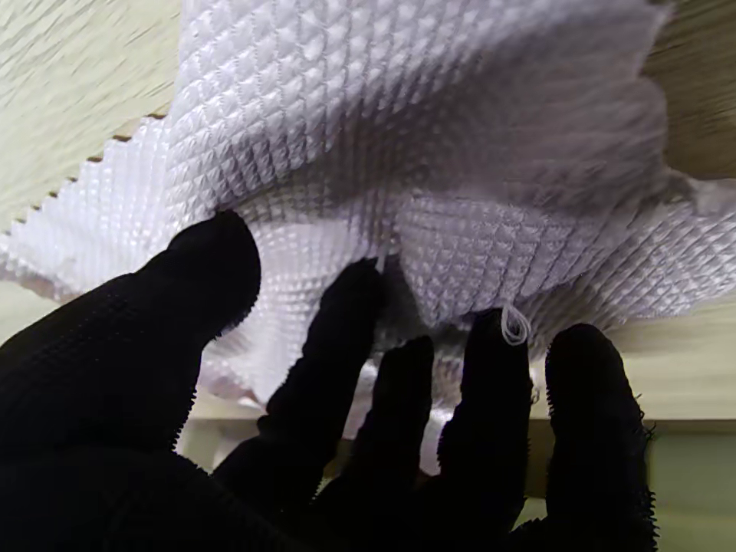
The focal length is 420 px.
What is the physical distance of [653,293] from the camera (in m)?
0.112

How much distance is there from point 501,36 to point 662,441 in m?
0.189

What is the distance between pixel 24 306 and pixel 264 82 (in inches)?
8.05

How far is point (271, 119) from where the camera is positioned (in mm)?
89

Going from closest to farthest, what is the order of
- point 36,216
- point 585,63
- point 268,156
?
1. point 585,63
2. point 268,156
3. point 36,216

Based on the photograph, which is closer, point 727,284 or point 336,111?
point 336,111

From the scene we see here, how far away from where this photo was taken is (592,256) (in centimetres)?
10.4

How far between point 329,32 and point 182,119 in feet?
0.131

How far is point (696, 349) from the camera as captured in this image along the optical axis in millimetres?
139

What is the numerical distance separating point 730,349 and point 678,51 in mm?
103

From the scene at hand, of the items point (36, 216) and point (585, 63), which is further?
point (36, 216)

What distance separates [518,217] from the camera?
0.098 metres

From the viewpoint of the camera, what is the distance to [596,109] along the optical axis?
0.081 m

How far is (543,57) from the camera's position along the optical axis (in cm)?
7.6

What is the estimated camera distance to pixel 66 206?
132mm

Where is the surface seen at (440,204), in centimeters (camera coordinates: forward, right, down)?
(10.0, 1.7, -1.7)

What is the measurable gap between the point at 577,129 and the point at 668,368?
0.109m

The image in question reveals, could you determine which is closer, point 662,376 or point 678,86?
point 678,86

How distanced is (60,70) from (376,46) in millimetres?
77

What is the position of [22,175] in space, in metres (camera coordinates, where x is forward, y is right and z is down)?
(0.125, -0.110, -0.032)

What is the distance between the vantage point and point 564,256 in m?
0.104

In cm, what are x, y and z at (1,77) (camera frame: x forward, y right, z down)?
(9.8, -9.2, -5.0)

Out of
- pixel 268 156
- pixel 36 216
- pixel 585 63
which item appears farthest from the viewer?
pixel 36 216
